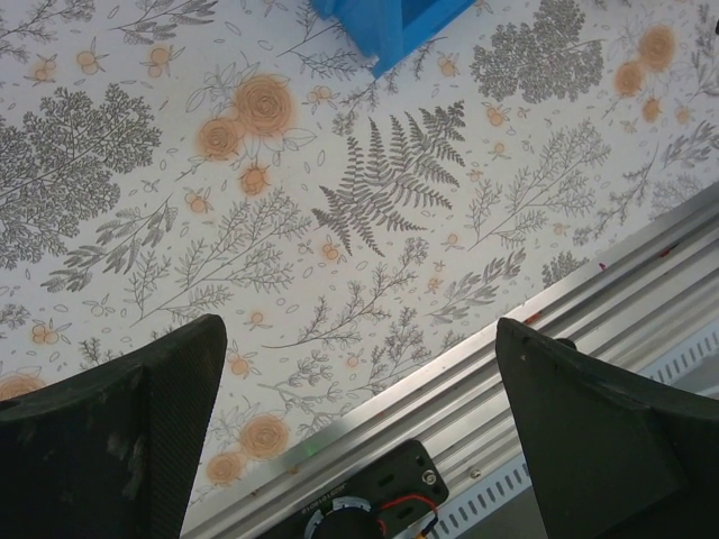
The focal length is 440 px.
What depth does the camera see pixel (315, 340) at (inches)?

Estimated at 14.4 inches.

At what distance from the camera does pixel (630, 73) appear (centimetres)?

40.2 centimetres.

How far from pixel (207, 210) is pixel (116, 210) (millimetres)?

Just about 63 millimetres.

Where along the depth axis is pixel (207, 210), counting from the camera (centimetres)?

Estimated at 33.2 centimetres.

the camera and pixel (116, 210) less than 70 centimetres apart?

yes

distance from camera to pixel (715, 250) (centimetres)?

45.7 centimetres or so.

